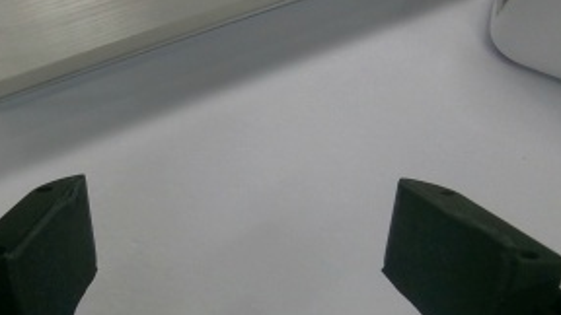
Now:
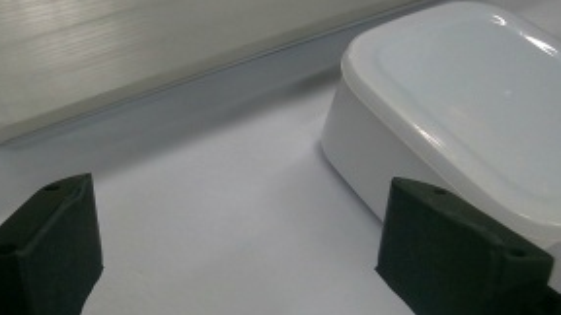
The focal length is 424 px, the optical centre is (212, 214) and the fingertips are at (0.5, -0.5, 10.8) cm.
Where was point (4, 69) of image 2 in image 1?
out of view
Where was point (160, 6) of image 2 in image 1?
out of view
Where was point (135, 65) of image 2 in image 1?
[134, 16]
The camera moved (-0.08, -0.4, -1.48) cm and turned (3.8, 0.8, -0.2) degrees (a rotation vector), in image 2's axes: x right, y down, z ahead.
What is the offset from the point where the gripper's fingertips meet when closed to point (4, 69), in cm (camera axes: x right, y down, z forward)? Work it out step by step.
Same point in image 1: out of view, so can't triangulate
Depth ~ 24.2 cm
Right of the camera ~ -12.0 cm
Down from the camera ~ -8.4 cm
Offset = (right, down, depth) - fingertips = (-12.0, -8.4, 24.2) - (0.5, -0.5, 10.8) = (-12.5, -7.9, 13.4) cm
Would the fingertips close on that exact spot? no
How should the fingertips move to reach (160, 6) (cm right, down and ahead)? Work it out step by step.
Same point in image 1: out of view, so can't triangulate
Depth ~ 28.5 cm
Right of the camera = (x - centre x) * depth / focal length = (160 - 212) * 28.5 / 424 = -3.5 cm
Down from the camera = (y - centre y) * depth / focal length = (6 - 214) * 28.5 / 424 = -14.0 cm
Offset = (right, down, depth) - fingertips = (-3.5, -14.0, 28.5) - (0.5, -0.5, 10.8) = (-4.0, -13.5, 17.7) cm
Would the fingertips close on that exact spot? no
